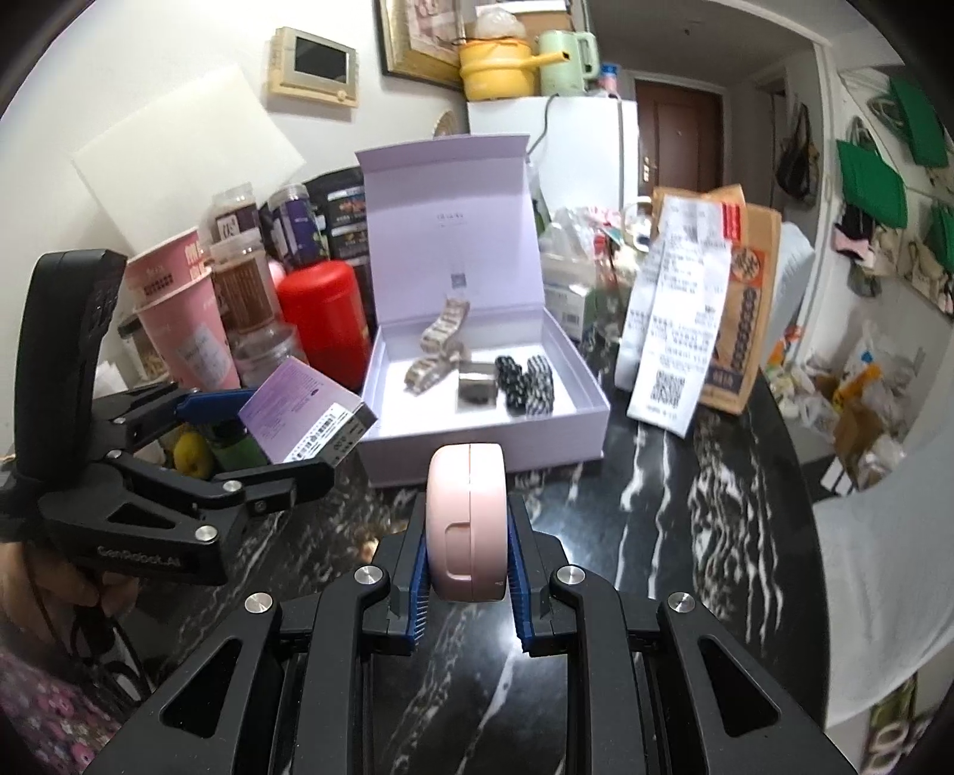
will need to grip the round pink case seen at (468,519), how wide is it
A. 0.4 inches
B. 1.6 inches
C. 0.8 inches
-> C
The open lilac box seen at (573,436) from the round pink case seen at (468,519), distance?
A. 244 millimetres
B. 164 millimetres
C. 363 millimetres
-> A
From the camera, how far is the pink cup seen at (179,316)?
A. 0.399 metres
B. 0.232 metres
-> B
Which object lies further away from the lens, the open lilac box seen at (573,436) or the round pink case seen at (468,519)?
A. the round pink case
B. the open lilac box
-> B
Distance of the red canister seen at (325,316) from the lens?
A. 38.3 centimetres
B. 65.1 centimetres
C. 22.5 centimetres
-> A
